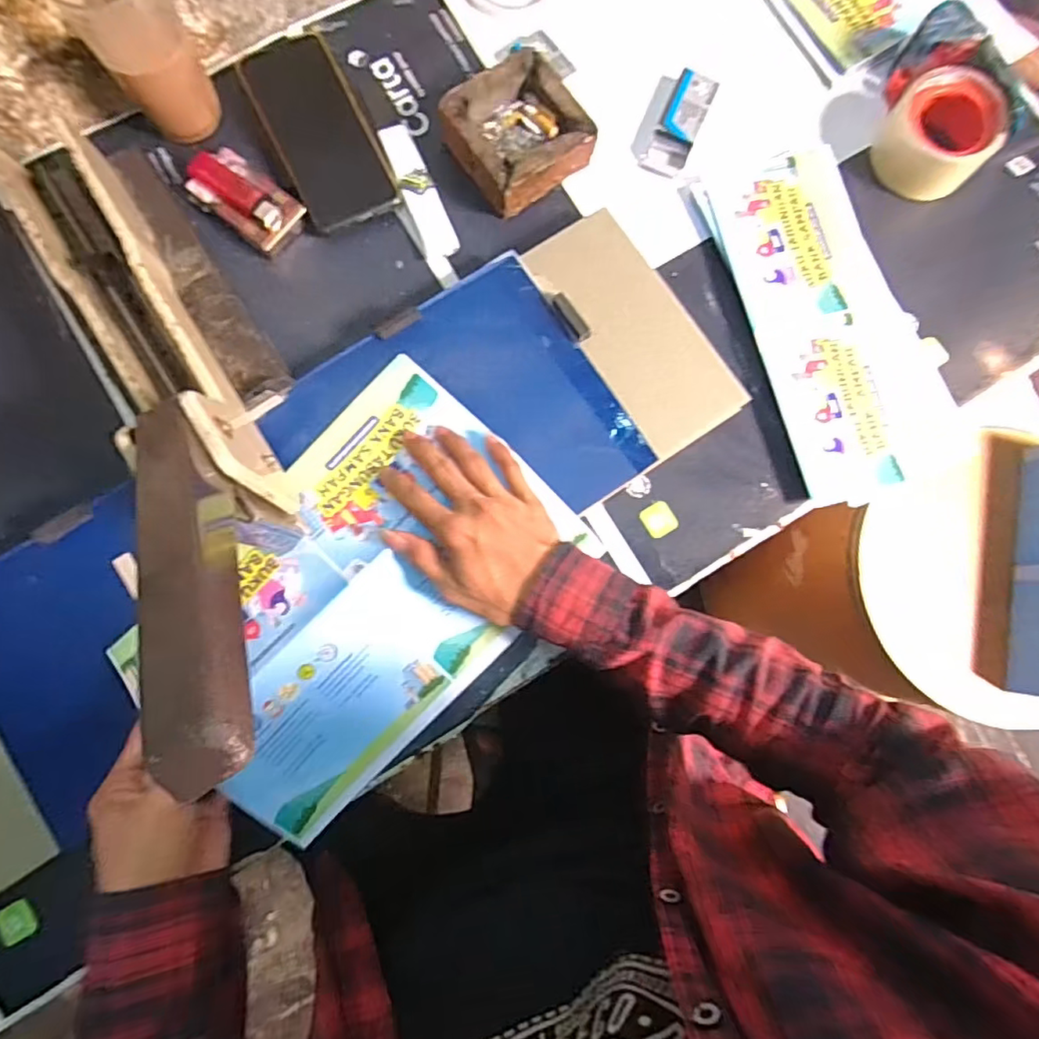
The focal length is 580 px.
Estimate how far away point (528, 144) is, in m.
0.464
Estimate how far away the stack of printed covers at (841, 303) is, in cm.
48.5
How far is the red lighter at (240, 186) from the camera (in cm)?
47.2
